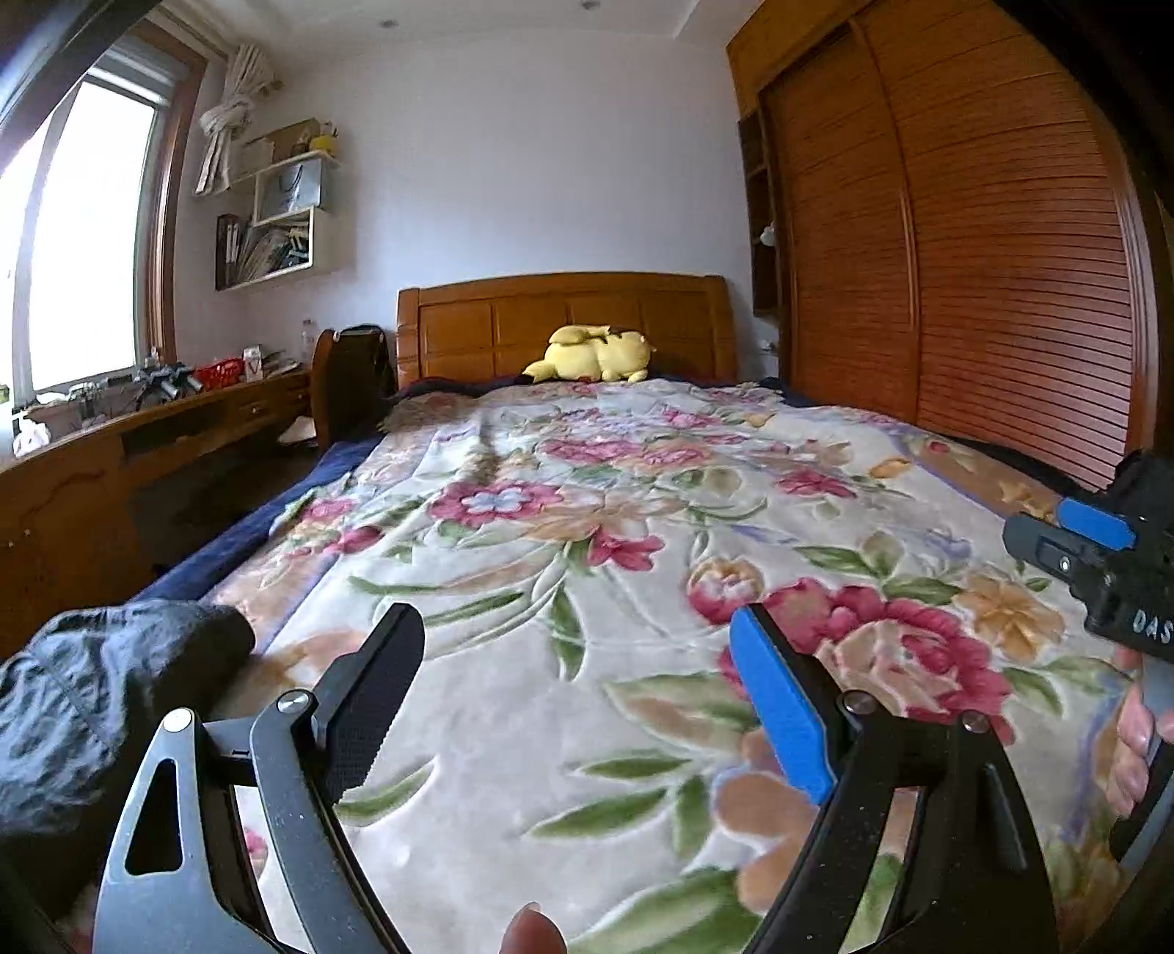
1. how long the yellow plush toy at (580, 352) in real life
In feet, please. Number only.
1.2
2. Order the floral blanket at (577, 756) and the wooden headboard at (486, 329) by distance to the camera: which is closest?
floral blanket
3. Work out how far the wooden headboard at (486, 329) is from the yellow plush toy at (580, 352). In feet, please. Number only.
1.5
